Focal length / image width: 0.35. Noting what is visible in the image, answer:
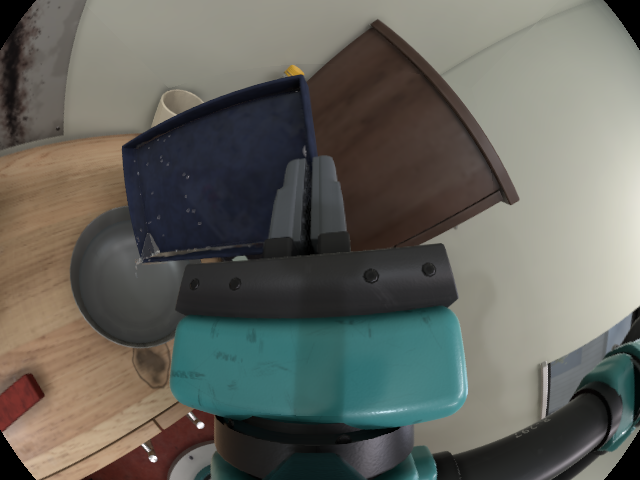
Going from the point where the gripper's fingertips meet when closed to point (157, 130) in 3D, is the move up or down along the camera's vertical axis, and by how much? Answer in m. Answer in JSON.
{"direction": "up", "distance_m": 0.054}

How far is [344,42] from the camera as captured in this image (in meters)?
0.321

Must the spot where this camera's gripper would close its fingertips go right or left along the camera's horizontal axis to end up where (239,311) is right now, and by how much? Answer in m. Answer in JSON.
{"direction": "left", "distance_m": 0.022}

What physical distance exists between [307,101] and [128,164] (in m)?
0.167

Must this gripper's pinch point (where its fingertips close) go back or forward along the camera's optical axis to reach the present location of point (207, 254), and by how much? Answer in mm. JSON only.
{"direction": "forward", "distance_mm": 21}

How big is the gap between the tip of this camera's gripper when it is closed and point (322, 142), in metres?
0.337

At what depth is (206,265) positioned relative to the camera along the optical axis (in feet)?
0.246

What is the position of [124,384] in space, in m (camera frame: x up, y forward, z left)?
(-0.155, 0.138, 0.210)

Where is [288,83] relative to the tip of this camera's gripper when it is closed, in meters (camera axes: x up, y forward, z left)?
(0.064, -0.012, 0.017)

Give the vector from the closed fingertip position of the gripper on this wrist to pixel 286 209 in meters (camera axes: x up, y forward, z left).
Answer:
(-0.020, -0.035, 0.011)

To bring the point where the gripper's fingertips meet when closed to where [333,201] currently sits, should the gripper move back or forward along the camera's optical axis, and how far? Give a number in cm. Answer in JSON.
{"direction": "back", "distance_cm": 3.7}

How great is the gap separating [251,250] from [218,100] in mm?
105

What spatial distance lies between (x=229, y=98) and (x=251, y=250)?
10.4 cm

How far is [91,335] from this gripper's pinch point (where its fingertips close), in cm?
27.8

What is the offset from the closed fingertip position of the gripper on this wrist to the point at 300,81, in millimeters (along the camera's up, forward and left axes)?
(61, -17, 9)

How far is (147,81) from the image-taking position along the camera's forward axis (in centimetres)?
19.6

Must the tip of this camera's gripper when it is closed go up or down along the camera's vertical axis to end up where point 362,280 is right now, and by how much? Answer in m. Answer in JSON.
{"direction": "down", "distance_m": 0.045}

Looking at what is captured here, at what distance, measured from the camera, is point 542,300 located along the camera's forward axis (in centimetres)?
55.5

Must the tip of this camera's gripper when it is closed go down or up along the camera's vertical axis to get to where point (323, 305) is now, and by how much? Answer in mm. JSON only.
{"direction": "down", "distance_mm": 51}

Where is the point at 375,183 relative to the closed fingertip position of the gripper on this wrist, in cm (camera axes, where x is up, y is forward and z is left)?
(7.0, 26.3, -10.3)
